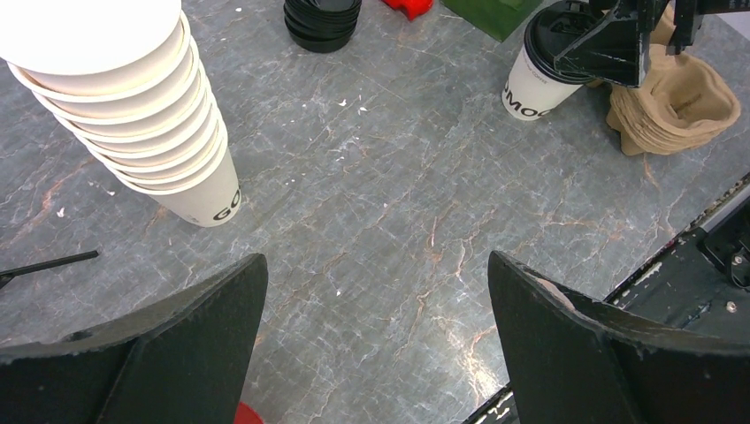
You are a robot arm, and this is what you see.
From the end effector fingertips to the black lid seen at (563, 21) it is 36.0 cm.
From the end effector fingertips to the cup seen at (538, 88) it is 35.5 cm.
